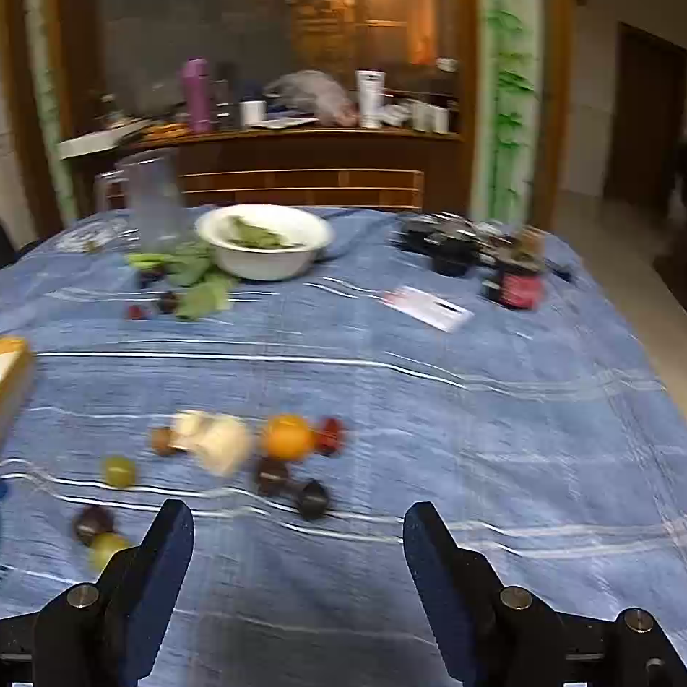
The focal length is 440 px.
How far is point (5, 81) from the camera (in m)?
1.02
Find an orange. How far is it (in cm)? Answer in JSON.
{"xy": [288, 437], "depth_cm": 28.9}
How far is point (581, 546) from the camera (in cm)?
22.3
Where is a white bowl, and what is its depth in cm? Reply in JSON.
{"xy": [300, 228], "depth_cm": 52.3}
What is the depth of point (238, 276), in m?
0.51
